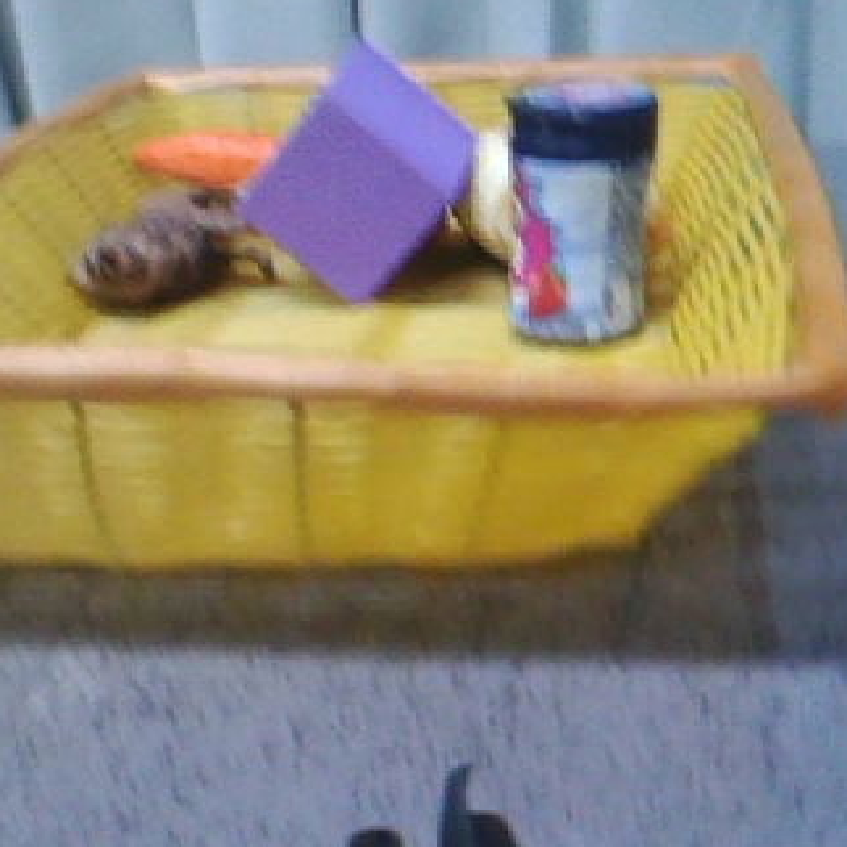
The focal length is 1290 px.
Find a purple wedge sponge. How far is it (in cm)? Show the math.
Location: (372, 167)
Endpoints: (298, 258), (429, 94)
Apparent size = √((429 - 298)² + (258 - 94)²) = 210 px
True size ≈ 7.6 cm
Depth = focal length × true size / apparent size = 1290 × 7.6 / 210 = 46.7 cm
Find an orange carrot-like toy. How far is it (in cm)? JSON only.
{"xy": [214, 159], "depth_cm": 54.0}
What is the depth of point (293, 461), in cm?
26.8
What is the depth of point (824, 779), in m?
0.253
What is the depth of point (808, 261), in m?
0.308
